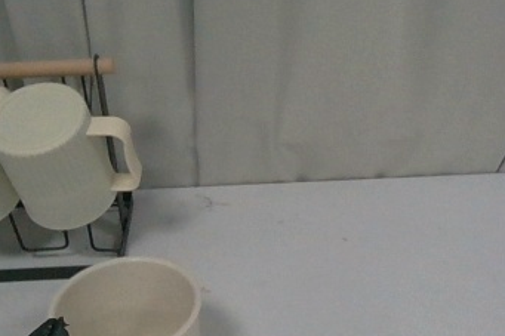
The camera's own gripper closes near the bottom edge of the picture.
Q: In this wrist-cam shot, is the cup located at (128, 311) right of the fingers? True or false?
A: false
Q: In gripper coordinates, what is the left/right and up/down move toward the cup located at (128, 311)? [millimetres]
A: 88 mm to the left, 223 mm down
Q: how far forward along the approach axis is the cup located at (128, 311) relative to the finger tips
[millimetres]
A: about 252 mm
